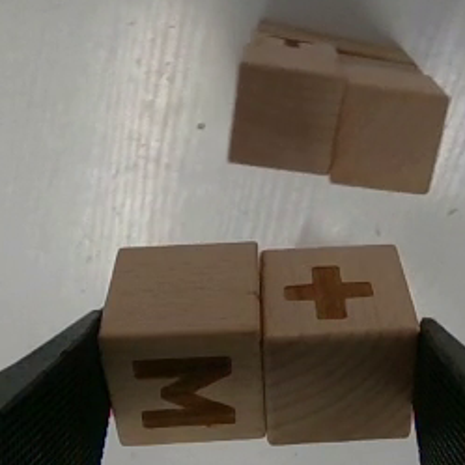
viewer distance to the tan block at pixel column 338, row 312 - 14 centimetres.
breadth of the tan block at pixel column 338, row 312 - 3 centimetres.
